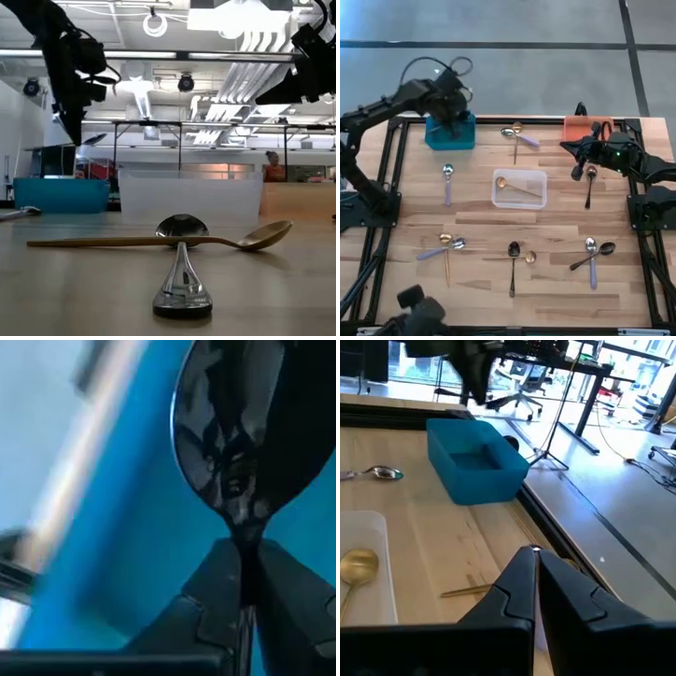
1. Depth to the spot at x=87, y=570, please. I need it in inches. Leave out the unit.
9.3
2. The black spoon at x=262, y=380 vs the spot at x=224, y=640, which is nearer the lens?
spot at x=224, y=640
3. How far from the camera would you say the spot at x=284, y=445 is? I need it in inches. Leave out the unit.
3.6
4. Please tell me the depth of the spot at x=83, y=621 as seen from the camera. I need it in inches. Leave out the unit.
9.8
5. Which one is less deep in the scene, the spot at x=222, y=348 or the spot at x=277, y=524?
spot at x=222, y=348
6. At what distance from the camera does the spot at x=142, y=525 appear? I need it in inches. Leave out the unit.
10.2
